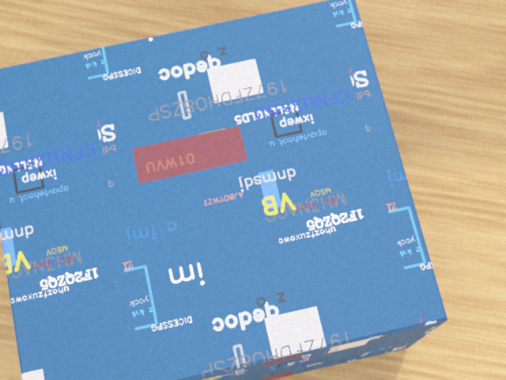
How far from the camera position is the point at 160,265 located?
0.904ft

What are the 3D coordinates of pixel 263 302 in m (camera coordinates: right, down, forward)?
(0.003, 0.034, 0.272)

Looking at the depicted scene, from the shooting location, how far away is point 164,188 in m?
0.283

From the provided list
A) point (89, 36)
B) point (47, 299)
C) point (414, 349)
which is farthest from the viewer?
point (89, 36)

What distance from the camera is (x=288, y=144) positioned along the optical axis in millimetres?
287

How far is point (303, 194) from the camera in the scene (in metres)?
0.282

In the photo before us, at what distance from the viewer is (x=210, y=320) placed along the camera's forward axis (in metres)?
0.270

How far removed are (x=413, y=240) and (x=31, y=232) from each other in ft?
0.396

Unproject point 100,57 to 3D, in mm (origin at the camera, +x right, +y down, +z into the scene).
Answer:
(-51, -44, 296)

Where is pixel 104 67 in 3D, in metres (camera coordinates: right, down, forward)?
(-0.050, -0.041, 0.295)

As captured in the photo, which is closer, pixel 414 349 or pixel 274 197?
pixel 274 197

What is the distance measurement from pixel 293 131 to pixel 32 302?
3.88 inches

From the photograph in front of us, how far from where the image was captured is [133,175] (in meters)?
0.284

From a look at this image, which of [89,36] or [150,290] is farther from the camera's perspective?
[89,36]

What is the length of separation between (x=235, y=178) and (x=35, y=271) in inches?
2.72

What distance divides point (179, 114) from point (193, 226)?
38 millimetres

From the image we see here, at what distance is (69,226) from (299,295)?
0.075 meters

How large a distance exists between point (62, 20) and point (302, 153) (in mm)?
154

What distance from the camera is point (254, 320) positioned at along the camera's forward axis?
10.64 inches

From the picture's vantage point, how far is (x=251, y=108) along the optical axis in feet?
0.952

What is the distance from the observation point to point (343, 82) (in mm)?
293

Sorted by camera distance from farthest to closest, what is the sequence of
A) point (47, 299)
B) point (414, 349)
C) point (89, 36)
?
1. point (89, 36)
2. point (414, 349)
3. point (47, 299)

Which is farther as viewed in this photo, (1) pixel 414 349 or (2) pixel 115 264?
(1) pixel 414 349
